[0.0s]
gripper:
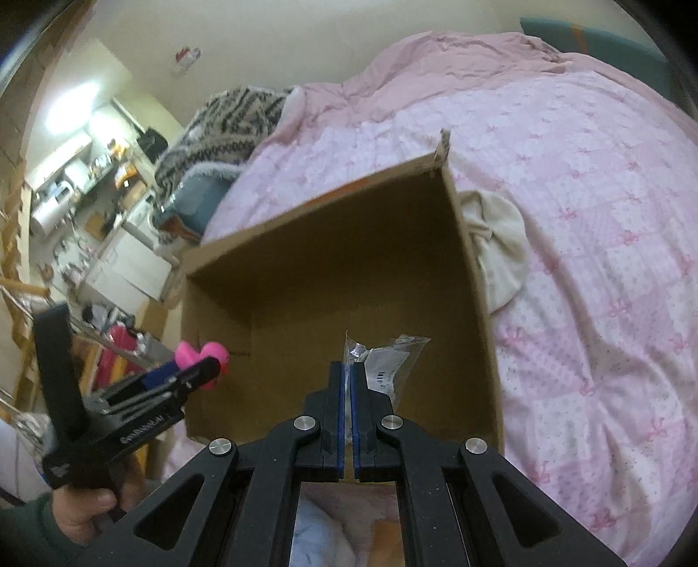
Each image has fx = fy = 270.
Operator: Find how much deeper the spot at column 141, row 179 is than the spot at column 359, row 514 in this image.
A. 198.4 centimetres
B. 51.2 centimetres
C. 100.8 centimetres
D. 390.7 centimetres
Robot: A. 198.4 centimetres
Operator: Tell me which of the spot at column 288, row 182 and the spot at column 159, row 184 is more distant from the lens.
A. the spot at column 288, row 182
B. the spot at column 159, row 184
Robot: B. the spot at column 159, row 184
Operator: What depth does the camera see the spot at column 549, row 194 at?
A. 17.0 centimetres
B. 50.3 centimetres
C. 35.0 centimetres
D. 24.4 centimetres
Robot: D. 24.4 centimetres
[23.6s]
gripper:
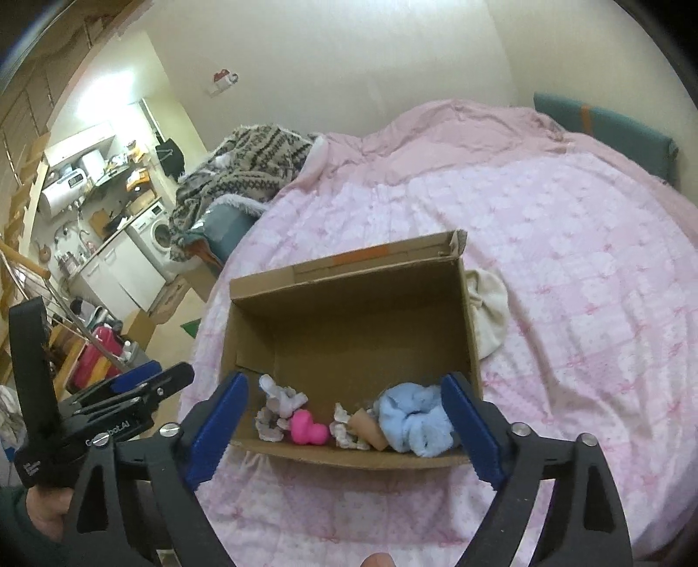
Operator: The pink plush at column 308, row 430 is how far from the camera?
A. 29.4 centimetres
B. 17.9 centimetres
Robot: A. 29.4 centimetres
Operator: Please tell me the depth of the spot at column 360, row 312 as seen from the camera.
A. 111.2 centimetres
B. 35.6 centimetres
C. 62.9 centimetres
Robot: B. 35.6 centimetres
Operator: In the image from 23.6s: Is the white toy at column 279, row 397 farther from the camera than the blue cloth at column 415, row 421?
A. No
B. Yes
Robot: B. Yes
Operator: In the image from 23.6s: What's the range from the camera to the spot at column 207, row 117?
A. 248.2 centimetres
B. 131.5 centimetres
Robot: B. 131.5 centimetres
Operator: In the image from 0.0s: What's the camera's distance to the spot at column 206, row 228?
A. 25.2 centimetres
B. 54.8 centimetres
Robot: B. 54.8 centimetres
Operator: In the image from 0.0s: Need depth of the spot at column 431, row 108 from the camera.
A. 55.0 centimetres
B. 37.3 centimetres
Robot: A. 55.0 centimetres
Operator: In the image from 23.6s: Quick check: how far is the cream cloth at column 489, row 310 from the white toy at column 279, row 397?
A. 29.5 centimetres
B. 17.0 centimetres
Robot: A. 29.5 centimetres
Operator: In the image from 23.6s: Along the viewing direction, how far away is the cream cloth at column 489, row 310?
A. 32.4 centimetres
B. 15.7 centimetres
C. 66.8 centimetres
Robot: A. 32.4 centimetres
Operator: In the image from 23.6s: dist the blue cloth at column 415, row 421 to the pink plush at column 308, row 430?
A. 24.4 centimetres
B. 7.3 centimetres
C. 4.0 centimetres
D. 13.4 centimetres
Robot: D. 13.4 centimetres
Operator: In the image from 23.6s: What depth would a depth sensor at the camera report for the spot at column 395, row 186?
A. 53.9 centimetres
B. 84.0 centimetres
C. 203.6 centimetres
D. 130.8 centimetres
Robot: B. 84.0 centimetres
